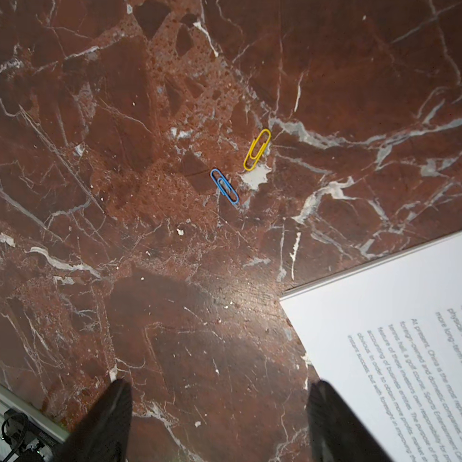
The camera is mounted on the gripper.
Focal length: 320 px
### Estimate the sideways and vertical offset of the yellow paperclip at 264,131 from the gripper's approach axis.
It's 28 millimetres right and 39 millimetres up.

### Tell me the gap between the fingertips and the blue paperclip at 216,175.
My estimate: 153 millimetres.

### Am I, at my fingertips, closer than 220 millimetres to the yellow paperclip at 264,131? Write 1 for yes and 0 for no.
1

